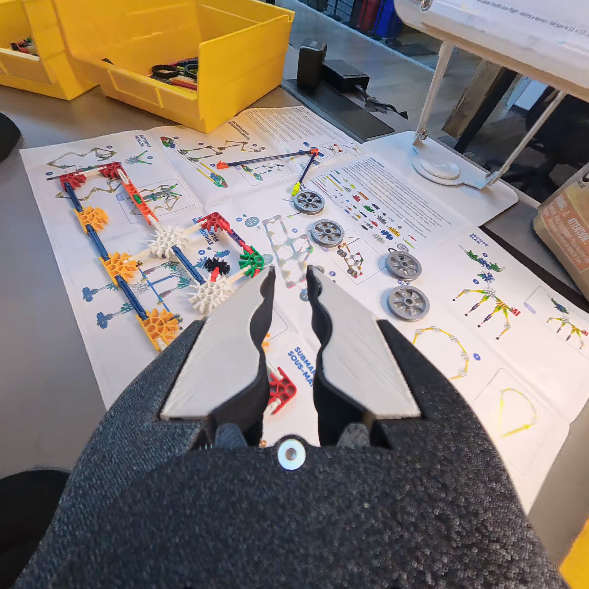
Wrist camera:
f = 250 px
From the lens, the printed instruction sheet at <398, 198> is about 0.344 m away.
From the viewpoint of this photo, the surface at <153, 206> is 0.275 m away.
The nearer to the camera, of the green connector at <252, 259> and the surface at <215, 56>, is the green connector at <252, 259>.
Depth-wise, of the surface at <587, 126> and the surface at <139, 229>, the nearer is the surface at <139, 229>.
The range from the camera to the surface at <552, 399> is 0.212 m.
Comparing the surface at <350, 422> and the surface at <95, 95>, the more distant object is the surface at <95, 95>.
